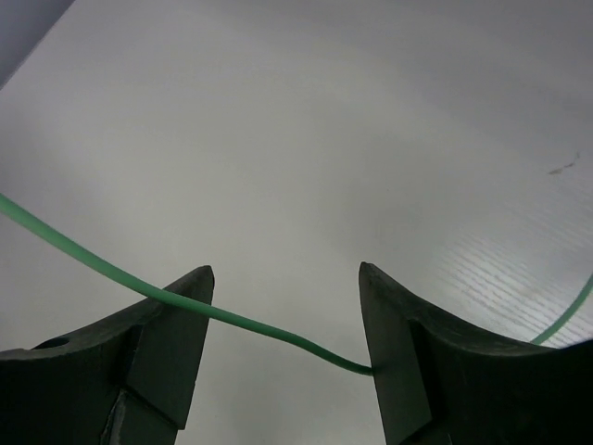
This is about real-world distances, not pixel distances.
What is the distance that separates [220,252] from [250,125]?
131mm

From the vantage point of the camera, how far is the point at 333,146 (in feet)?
1.089

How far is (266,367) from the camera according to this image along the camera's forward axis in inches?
11.58

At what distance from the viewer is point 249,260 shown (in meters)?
0.326

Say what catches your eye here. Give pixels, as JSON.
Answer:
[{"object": "cable", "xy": [241, 320]}]

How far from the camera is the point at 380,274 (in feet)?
0.416

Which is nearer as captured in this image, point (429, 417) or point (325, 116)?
point (429, 417)

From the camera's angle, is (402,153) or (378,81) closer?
(402,153)

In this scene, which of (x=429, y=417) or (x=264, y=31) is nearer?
(x=429, y=417)

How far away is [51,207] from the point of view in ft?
1.393

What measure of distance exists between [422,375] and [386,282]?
0.046 m

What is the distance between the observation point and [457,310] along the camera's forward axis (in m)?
0.263

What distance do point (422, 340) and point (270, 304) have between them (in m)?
0.241

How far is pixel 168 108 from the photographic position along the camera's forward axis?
1.347ft

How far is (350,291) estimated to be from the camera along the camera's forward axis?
29.0 centimetres

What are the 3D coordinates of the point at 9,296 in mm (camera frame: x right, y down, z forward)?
(-324, 80, 406)

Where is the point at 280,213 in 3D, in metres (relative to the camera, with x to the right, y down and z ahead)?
(-0.016, -0.010, 0.329)

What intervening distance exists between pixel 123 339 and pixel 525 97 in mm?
331
